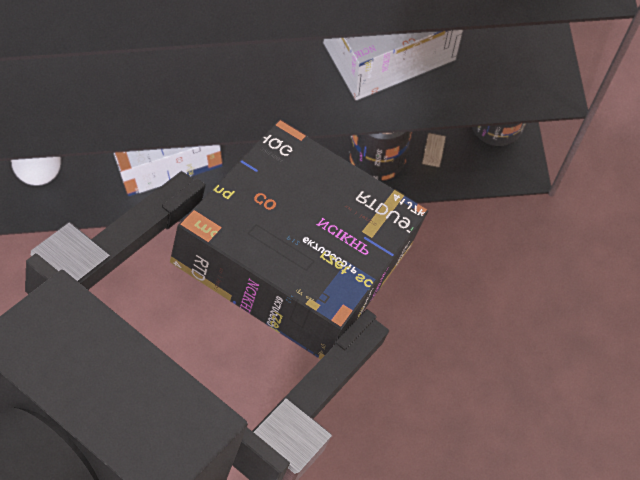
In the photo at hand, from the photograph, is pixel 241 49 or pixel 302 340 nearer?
pixel 302 340

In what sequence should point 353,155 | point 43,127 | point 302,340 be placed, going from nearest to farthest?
point 302,340, point 43,127, point 353,155

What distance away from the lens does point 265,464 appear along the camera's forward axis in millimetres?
389

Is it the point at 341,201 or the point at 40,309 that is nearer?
the point at 40,309

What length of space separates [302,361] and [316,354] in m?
0.81

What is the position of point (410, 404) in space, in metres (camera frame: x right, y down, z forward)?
(0.102, 0.186, 1.227)

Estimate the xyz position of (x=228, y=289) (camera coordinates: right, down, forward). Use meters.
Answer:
(-0.038, 0.020, 0.448)

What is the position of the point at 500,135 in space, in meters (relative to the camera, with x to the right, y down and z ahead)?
(0.220, -0.127, 1.324)

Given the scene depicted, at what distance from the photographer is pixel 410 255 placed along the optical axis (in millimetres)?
1299

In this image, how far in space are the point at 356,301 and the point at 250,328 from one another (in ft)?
2.73

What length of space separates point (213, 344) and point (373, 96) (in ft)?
1.11

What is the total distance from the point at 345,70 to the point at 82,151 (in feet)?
0.95

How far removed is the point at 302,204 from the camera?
18.10 inches

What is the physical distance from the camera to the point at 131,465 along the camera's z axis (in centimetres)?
35.9

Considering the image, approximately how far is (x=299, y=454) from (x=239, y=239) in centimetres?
9.3

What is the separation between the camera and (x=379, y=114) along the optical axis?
115.8 centimetres

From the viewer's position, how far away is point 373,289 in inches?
17.78

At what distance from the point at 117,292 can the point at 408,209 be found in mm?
851

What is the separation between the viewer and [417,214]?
1.547 ft

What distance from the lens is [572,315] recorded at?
4.176ft

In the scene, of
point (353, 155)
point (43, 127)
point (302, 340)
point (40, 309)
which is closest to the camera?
point (40, 309)

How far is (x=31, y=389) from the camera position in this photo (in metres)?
0.37
